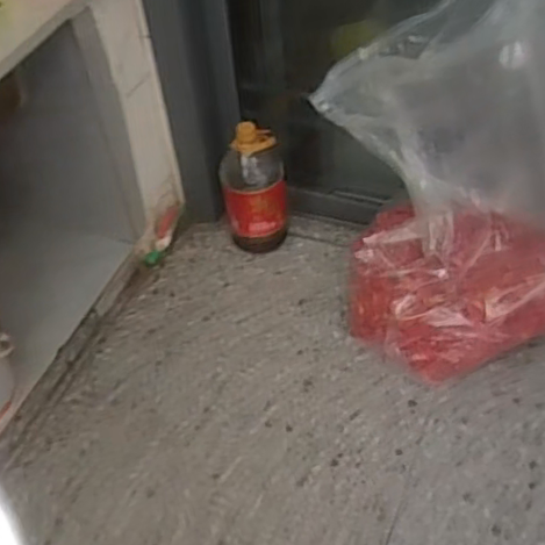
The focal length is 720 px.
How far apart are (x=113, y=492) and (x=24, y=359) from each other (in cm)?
40.3

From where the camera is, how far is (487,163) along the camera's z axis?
63.15 inches

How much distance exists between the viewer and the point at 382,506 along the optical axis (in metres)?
1.43

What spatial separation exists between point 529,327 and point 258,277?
0.71 meters

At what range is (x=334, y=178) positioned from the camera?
6.954 ft

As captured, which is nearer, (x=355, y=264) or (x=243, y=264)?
(x=355, y=264)

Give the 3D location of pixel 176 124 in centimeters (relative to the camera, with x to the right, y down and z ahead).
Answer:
(-25.6, -38.6, 192.3)

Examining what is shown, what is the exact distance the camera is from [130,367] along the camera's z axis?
1.73 metres

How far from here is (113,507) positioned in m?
1.47

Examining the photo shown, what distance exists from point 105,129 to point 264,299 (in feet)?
1.92

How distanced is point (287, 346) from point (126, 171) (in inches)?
23.33

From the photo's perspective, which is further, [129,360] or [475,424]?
[129,360]

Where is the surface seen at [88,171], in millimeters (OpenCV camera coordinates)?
(-438, -237, 1724)

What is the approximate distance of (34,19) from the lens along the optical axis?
1.39m

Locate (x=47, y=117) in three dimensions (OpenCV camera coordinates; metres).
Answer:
(-0.500, -0.338, 1.610)

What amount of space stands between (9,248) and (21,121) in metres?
0.30

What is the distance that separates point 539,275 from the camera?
1622 millimetres

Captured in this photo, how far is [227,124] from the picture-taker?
6.531 ft

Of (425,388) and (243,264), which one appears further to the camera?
(243,264)

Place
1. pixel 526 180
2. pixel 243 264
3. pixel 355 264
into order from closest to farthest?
pixel 526 180
pixel 355 264
pixel 243 264

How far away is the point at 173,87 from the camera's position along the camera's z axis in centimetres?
185.2

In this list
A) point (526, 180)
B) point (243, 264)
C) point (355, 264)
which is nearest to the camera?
point (526, 180)

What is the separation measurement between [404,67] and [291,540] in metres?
1.02
